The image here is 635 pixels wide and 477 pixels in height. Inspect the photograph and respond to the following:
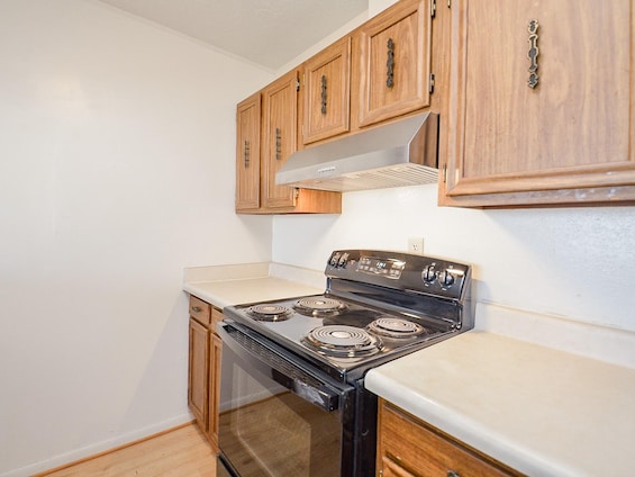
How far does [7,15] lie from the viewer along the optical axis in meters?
1.63

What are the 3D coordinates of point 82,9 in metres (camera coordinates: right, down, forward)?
(-1.25, -1.22, 1.80)

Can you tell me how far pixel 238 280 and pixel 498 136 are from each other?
1.87m

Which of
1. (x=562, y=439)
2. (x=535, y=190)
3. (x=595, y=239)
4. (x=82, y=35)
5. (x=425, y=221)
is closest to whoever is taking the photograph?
(x=562, y=439)

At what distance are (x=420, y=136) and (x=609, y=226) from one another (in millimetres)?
622

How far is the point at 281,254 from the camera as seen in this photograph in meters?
2.50

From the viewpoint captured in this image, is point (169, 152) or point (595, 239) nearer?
point (595, 239)

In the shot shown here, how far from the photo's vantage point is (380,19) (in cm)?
128

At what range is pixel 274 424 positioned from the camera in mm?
1166

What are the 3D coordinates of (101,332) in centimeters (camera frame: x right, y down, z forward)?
(-122, 53, 192)

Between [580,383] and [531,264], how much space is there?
43 cm

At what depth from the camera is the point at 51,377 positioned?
5.86ft

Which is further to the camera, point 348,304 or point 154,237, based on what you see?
point 154,237

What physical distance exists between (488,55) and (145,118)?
1.87 metres

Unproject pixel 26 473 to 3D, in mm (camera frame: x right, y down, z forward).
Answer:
(-1475, 1189, 1719)

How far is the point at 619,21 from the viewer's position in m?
0.72

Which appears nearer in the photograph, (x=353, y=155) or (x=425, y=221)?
(x=353, y=155)

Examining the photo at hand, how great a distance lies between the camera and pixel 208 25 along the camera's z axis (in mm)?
1974

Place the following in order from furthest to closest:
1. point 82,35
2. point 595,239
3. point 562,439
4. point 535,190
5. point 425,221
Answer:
point 82,35 > point 425,221 > point 595,239 > point 535,190 > point 562,439

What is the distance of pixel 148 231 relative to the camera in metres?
2.06

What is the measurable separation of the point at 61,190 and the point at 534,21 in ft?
7.03

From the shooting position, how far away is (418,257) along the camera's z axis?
1376 millimetres

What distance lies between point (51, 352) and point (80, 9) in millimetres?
1821
